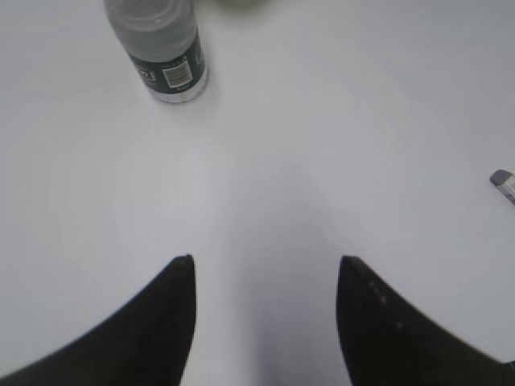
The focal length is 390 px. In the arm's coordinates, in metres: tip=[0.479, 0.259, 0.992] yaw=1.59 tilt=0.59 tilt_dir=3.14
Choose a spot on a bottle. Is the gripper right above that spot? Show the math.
Bottle: pixel (156, 31)
Where the gripper would land: (256, 278)
Gap right in the picture: about -0.072 m
Gap up in the picture: about 0.165 m
Picture right, in the arm's axes = (cos(yaw), sin(yaw)) = (cos(1.59), sin(1.59)) = (-0.019, 1.000)
Picture up, in the arm's axes = (-sin(yaw), cos(yaw)) = (-1.000, -0.019)
Move = gap right * picture right + gap up * picture up = -0.072 * (-0.019, 1.000) + 0.165 * (-1.000, -0.019) = (-0.164, -0.075) m
New position = tip + move = (0.479, 0.259) + (-0.164, -0.075) = (0.315, 0.184) m
Distance to move = sqrt((-0.164)^2 + (-0.075)^2) = 0.180 m
Lined up (within 0.02 m)? 0.180 >= 0.02, so no
